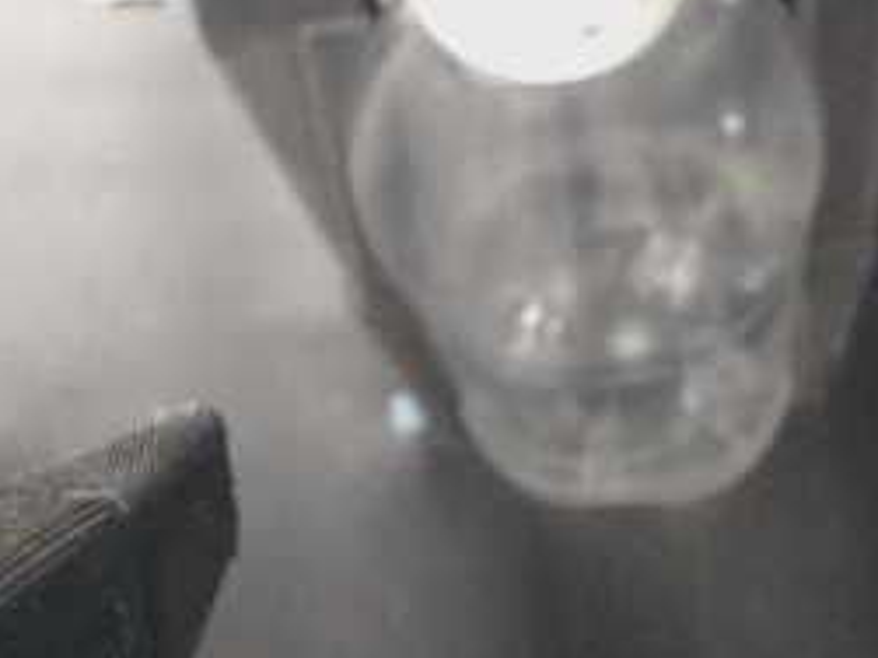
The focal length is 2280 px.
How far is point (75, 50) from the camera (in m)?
0.463
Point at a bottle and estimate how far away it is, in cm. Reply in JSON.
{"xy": [585, 166], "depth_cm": 28.8}
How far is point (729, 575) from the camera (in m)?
0.424
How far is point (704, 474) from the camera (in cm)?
39.7
